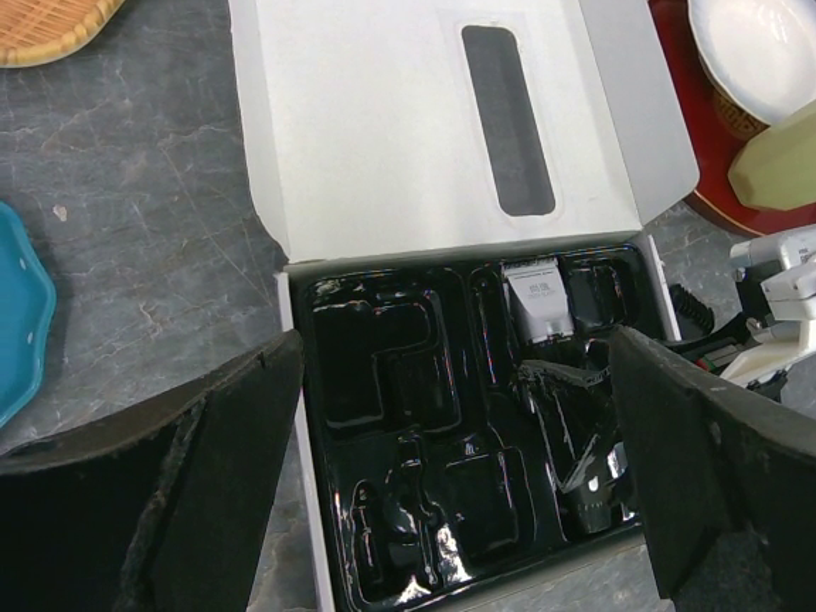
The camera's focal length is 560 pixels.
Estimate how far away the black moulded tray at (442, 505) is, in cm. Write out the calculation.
Real size ≈ 19.8 cm
Edge pixels: (472, 260), (493, 584)
Size in pixels = √((493 - 472)² + (584 - 260)²) = 325 px
Distance = focal length · real size / size in pixels = 560 · 19.8 / 325 = 34.1 cm
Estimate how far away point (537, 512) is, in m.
0.347
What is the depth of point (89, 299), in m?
0.333
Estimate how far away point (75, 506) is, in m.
0.061
